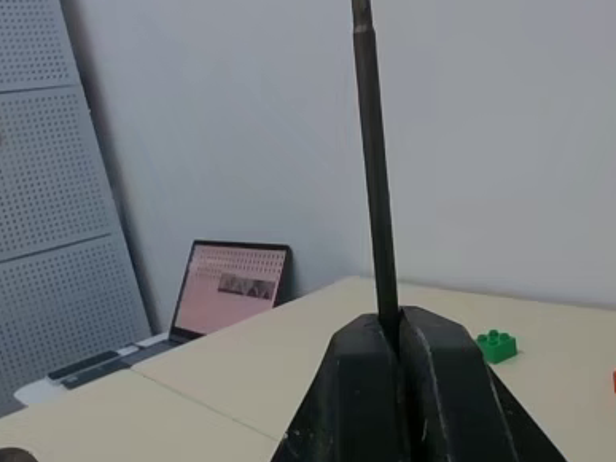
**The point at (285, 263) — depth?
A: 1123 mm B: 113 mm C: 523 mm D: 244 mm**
A

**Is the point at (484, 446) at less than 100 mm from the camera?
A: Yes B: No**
A

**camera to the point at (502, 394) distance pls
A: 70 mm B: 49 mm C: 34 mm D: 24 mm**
A

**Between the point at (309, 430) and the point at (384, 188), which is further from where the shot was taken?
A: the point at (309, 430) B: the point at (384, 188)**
B

